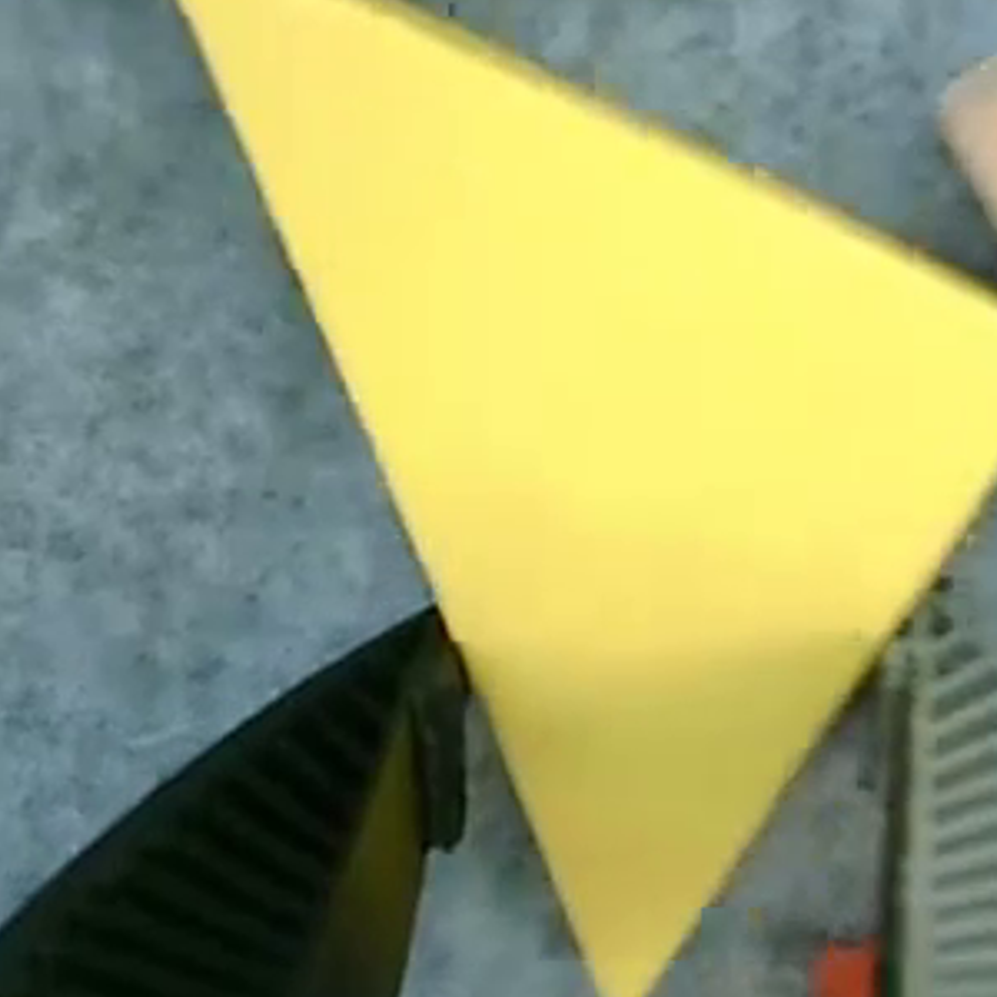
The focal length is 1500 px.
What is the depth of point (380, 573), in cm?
12.1
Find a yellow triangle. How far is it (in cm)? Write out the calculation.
Pixel: (626, 413)
Edge pixels: (380, 466), (903, 243)
Span in pixels = sqrt((903 - 380)^2 + (466 - 243)^2) = 569 px
Physical span ≈ 4.1 cm
Distance from the camera = focal length * physical span / span in pixels = 1500 * 4.1 / 569 = 10.8 cm
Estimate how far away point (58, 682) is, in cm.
12.7
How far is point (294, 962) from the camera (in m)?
0.090
